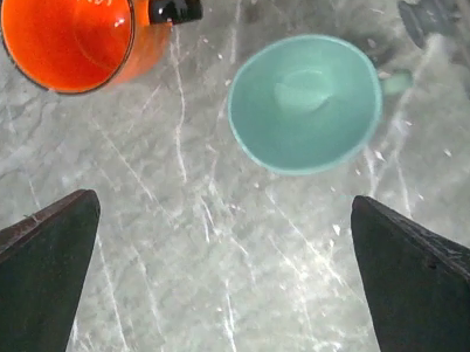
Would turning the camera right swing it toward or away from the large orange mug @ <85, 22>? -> Away from.
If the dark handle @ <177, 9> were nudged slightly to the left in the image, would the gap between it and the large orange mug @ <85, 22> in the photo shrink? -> Yes.
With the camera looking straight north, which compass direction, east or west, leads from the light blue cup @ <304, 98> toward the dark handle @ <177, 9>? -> West.
